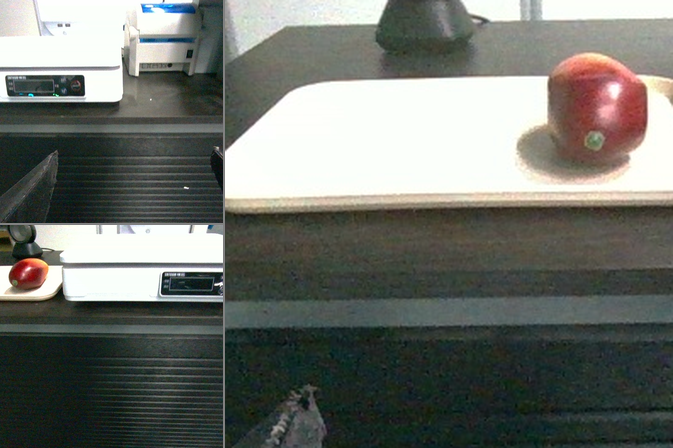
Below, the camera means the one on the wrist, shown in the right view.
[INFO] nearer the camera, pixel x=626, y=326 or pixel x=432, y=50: pixel x=626, y=326
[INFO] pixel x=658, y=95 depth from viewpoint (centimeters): 52.3
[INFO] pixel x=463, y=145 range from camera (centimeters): 45.9
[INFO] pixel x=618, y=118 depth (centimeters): 37.4
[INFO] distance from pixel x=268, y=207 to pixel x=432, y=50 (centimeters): 38.1
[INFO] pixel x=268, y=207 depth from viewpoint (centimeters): 38.6
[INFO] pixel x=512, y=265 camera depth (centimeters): 31.8
